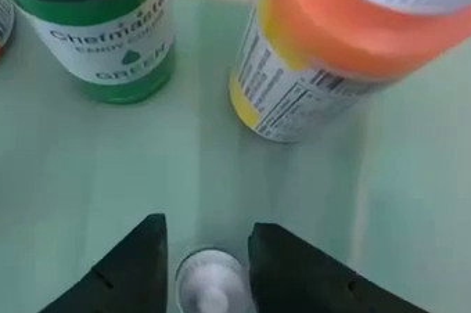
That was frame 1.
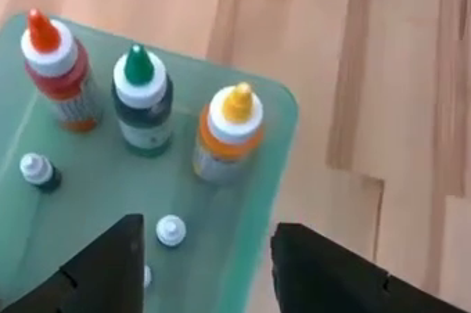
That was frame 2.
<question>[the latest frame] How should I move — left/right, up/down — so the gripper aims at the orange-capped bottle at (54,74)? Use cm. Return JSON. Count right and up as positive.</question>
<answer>{"right_cm": -7.3, "up_cm": 1.6}</answer>
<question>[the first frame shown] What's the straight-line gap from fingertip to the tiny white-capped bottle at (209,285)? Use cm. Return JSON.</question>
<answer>{"answer_cm": 1.9}</answer>
